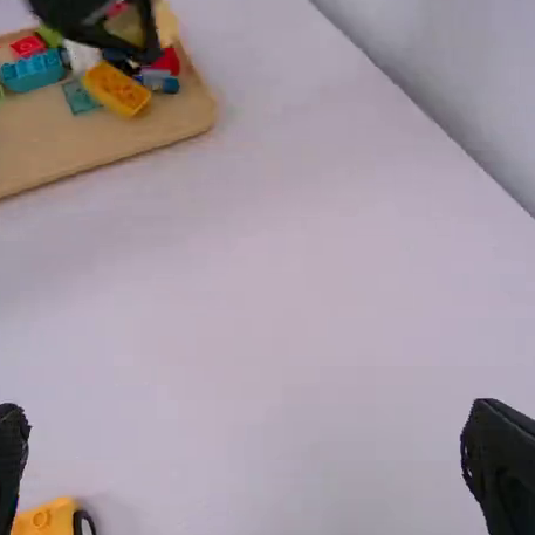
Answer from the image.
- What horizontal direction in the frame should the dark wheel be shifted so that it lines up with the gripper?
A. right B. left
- A
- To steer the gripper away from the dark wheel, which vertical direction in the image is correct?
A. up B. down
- A
